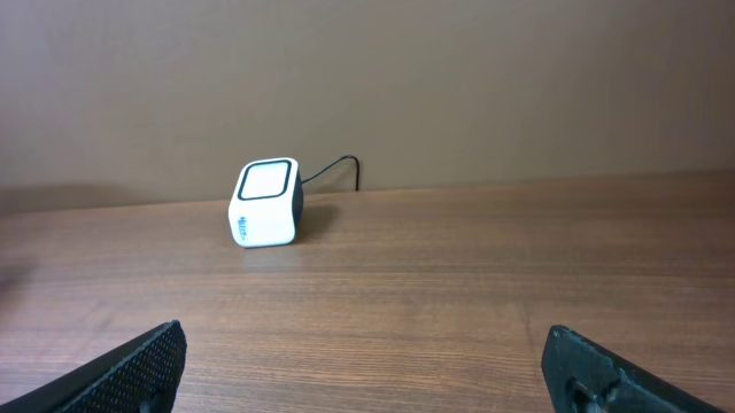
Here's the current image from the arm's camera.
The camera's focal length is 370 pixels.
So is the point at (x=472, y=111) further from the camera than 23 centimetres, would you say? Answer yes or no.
yes

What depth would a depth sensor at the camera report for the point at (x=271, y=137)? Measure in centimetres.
roughly 62.4 centimetres

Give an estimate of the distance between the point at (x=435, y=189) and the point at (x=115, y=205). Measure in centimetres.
roughly 63.7 centimetres

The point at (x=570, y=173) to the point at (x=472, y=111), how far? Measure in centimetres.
roughly 18.5 centimetres

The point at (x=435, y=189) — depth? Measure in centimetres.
roughly 60.5 centimetres

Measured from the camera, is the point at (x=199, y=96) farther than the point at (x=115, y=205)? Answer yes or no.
no

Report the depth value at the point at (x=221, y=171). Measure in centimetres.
roughly 67.2 centimetres

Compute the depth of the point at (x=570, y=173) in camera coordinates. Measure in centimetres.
roughly 57.8 centimetres

